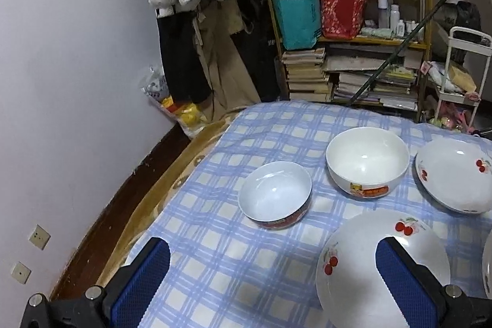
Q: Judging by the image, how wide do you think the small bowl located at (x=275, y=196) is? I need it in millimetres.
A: 109 mm
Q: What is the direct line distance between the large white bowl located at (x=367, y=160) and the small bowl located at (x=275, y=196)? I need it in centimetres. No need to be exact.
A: 17 cm
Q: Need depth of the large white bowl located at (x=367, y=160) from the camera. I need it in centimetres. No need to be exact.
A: 40 cm
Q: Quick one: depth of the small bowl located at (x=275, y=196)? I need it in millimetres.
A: 399 mm
